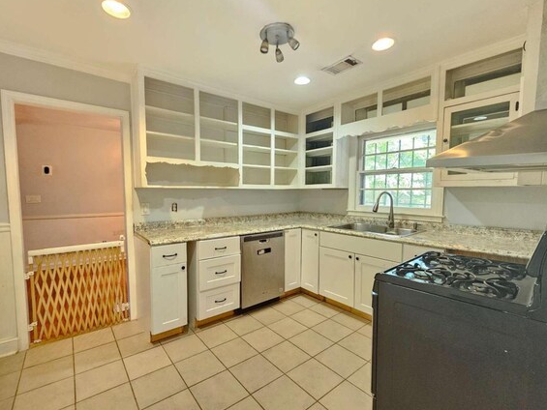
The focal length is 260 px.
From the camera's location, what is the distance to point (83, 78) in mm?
2267

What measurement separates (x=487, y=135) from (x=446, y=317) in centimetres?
84

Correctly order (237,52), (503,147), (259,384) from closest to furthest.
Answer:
(503,147) < (259,384) < (237,52)

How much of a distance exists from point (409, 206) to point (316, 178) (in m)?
1.21

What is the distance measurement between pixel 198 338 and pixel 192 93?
2.44 m

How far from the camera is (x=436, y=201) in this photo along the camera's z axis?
2608mm

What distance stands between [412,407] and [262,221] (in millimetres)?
2460

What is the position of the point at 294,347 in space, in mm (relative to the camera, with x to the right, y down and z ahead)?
(171, 1192, 2139)

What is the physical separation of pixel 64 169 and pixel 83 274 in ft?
9.29

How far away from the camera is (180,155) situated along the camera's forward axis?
2.85m

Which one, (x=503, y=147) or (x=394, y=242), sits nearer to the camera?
(x=503, y=147)

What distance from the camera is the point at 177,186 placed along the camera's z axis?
2.64 meters

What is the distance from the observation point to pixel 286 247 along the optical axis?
2.99m

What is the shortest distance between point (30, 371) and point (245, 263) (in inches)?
71.1

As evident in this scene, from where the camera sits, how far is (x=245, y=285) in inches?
104

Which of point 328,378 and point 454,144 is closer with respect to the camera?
point 328,378

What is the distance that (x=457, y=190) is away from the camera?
98.3 inches

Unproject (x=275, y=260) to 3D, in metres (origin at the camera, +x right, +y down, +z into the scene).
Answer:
(0.01, 0.63, 2.88)

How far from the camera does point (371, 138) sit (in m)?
3.24

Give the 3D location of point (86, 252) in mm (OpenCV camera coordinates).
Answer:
(-1843, 474, 2450)

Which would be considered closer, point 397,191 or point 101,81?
point 101,81

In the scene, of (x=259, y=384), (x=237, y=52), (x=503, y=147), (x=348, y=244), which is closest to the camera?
(x=503, y=147)

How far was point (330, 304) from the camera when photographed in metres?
2.94
